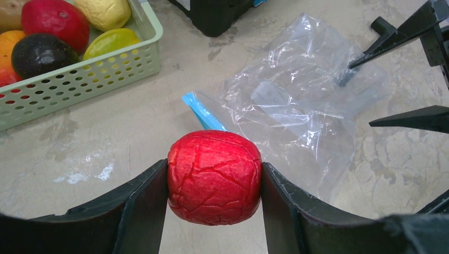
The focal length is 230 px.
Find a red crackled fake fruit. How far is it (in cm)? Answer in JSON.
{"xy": [214, 158], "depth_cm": 13.2}
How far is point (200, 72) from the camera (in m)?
0.375
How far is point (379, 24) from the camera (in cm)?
46.7
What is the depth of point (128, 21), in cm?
36.8
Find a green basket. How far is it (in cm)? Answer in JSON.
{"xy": [42, 94], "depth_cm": 27.2}
